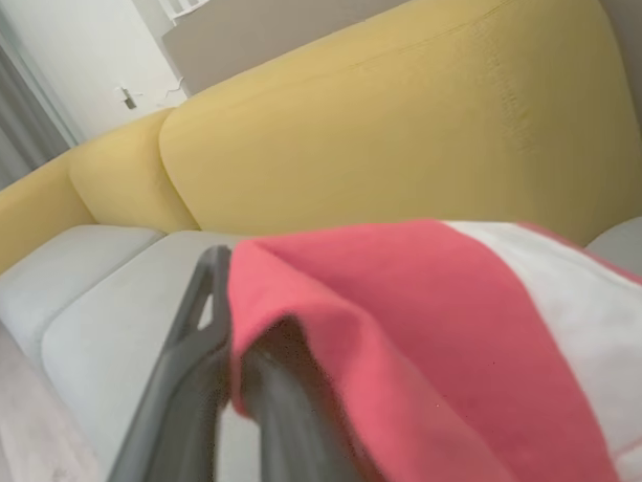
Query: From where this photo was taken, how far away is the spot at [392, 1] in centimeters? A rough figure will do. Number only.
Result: 106
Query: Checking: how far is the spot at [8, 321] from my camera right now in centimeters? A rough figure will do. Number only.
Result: 176
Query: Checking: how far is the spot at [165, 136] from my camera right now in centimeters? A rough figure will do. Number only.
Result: 146
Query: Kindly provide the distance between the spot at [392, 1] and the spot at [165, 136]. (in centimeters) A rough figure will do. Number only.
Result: 75
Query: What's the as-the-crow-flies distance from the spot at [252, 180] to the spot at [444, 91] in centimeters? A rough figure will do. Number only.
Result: 57
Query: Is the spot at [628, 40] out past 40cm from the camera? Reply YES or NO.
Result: YES
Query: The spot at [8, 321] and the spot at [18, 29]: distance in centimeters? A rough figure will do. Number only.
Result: 185
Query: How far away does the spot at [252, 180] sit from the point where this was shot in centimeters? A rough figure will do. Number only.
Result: 119
